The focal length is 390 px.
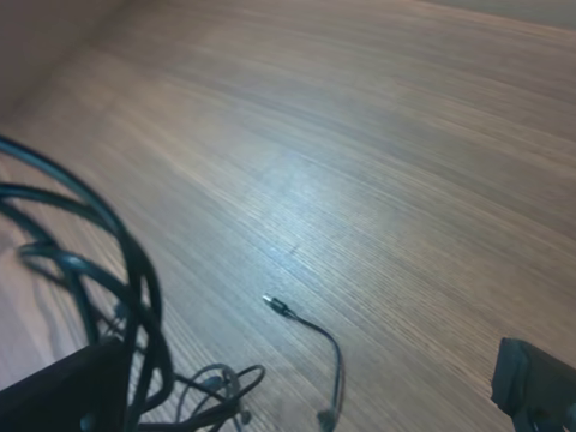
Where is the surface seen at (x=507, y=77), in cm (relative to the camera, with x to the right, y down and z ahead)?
(24.1, -15.3, 40.9)

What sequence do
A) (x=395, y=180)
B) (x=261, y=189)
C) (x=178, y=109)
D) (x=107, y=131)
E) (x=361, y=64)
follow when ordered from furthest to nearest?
(x=107, y=131) > (x=178, y=109) > (x=361, y=64) > (x=261, y=189) > (x=395, y=180)

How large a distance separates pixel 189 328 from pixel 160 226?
5.78 inches

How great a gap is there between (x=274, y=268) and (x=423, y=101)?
0.831 feet

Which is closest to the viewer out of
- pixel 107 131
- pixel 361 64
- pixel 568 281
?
pixel 568 281

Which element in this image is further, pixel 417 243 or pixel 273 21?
pixel 273 21

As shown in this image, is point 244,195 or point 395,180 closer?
point 395,180

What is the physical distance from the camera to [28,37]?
76.9cm

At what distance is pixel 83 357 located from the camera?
83 mm

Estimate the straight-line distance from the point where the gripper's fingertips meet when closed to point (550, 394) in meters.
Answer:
0.050

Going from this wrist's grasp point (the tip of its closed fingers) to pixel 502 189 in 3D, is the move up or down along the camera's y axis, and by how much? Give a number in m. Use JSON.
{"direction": "up", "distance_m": 0.060}

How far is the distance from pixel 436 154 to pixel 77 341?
1.496 ft

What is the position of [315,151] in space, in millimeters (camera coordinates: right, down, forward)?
(33, -76, 462)

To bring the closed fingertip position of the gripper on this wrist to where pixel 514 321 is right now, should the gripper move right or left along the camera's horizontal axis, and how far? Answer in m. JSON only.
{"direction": "right", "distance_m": 0.177}

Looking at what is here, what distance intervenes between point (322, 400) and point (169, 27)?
2.271 ft

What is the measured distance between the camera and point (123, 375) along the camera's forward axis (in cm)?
9.7

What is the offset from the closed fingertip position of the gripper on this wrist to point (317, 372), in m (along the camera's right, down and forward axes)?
(0.020, 0.105, 0.250)

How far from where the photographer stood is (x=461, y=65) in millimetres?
440

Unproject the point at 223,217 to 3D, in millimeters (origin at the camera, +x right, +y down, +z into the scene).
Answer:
(-75, 2, 469)

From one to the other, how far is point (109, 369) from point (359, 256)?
0.310 m

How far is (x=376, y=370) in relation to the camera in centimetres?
32.6

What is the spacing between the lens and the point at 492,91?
40.8cm

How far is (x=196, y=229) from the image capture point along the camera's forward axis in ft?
1.562

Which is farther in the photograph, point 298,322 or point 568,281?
point 298,322

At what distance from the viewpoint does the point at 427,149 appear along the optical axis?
0.406m

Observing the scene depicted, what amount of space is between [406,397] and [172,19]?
2.438 feet

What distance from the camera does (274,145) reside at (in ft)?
1.614
